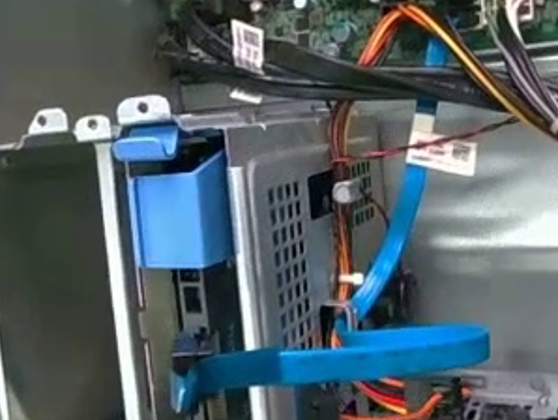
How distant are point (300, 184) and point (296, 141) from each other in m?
0.01

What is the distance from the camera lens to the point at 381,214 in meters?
0.31

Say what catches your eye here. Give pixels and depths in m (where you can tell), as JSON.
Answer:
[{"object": "disk", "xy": [176, 210], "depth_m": 0.204}, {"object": "looping blue cable", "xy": [337, 364]}]

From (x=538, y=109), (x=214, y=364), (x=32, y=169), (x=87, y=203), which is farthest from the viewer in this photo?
(x=87, y=203)

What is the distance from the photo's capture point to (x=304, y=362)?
0.17 meters

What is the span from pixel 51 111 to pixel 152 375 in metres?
0.08

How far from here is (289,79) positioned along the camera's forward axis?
269mm

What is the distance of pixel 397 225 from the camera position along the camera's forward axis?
0.27 metres

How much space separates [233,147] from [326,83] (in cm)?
6.7

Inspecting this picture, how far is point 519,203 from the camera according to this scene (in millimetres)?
319

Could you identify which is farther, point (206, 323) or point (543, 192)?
point (543, 192)

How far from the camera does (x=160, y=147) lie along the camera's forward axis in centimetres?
19.6

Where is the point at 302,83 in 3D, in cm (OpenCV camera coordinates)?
(0.8, -4.6, 26.7)

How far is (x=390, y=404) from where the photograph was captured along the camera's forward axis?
0.797 feet

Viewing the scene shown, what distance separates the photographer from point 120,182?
21.6cm

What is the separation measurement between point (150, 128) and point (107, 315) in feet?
0.41

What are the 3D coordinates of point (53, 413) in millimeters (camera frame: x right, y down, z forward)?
(-77, 70, 259)

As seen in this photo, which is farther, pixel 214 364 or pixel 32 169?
pixel 32 169
